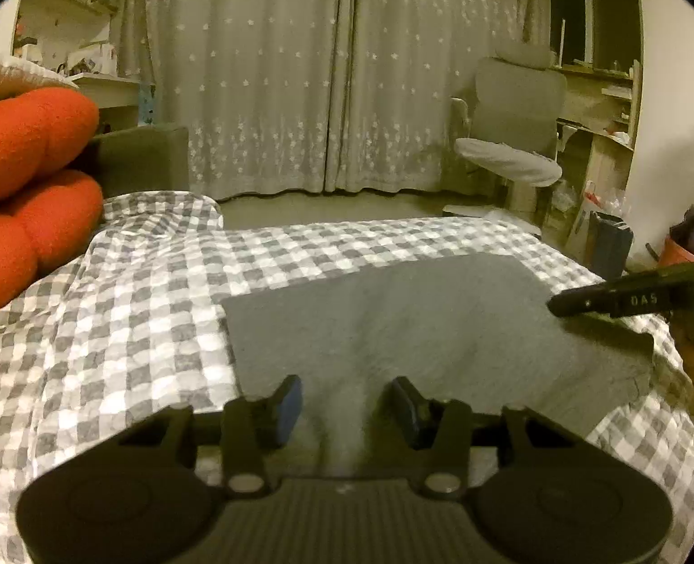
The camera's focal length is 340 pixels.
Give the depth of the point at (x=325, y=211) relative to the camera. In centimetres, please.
165.6 cm.
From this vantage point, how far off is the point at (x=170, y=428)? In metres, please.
0.072 m.
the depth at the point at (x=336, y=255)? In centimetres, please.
33.3 cm.
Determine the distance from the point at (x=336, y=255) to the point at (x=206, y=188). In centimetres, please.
159.4 cm.
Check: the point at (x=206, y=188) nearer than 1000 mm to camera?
No.
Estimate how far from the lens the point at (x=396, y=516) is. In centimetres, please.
4.9 cm.
